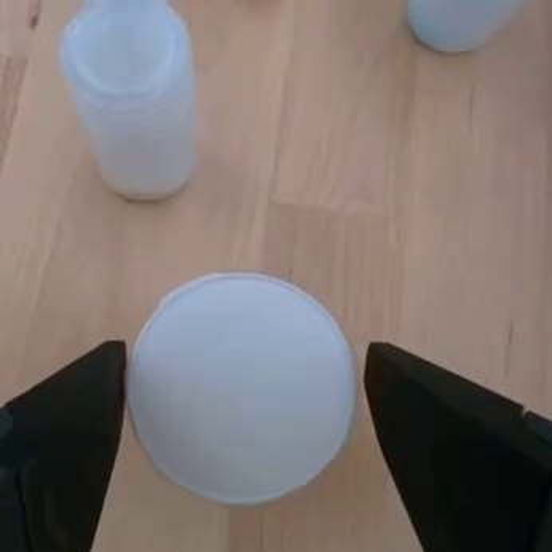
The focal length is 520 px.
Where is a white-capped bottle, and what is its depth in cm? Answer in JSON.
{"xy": [128, 56], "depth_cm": 11.6}
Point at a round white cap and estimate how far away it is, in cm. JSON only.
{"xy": [241, 375], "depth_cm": 9.9}
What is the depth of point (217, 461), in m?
0.096
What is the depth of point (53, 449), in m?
0.067
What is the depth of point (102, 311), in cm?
16.9
